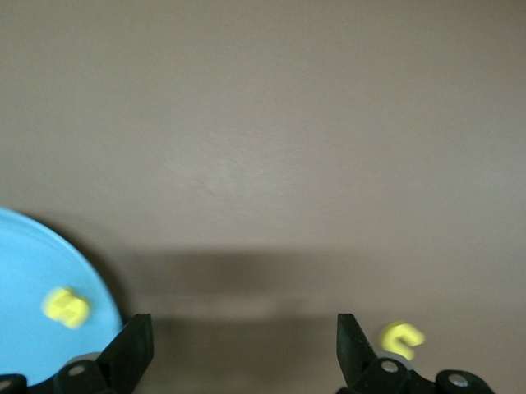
The planar move that aligns the end effector with the blue plate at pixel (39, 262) is 0.137 m left and 0.019 m up.
Depth-wise, along the approach, the blue plate lies in front of the fingers by 0.042 m.
